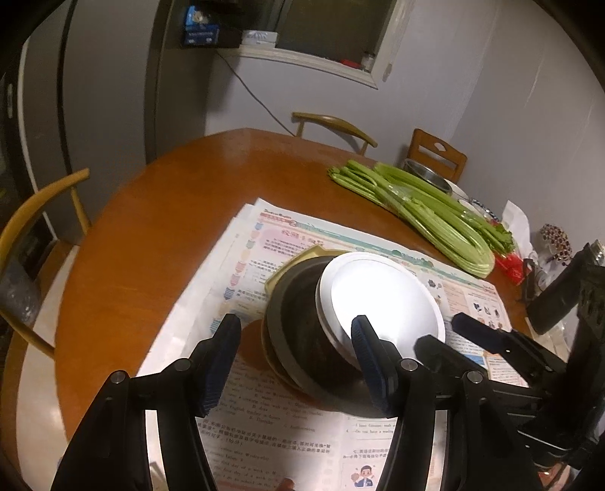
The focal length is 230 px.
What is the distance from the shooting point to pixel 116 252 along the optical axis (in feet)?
0.729

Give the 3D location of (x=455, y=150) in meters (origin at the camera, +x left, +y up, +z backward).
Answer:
(-0.919, 0.635, -1.035)

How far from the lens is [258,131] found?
601 mm

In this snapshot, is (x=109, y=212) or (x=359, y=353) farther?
(x=109, y=212)

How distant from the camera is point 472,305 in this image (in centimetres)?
32.4

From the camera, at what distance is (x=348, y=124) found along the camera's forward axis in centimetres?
111.3

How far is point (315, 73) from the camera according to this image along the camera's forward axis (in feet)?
3.139

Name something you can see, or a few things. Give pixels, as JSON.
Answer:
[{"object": "dark bowl", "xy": [299, 325]}]

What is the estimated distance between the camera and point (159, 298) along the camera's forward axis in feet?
0.676

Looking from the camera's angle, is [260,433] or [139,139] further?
[139,139]

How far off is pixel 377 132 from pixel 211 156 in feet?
3.773

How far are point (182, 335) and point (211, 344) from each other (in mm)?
126

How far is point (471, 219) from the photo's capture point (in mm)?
422

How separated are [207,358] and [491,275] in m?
0.607

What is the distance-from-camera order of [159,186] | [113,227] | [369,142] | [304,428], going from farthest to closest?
[369,142] > [159,186] > [113,227] > [304,428]

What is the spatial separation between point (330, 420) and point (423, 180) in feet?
1.800

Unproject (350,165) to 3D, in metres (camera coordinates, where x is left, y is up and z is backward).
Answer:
(-0.113, 0.200, -0.468)

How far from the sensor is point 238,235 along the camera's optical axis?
0.295m
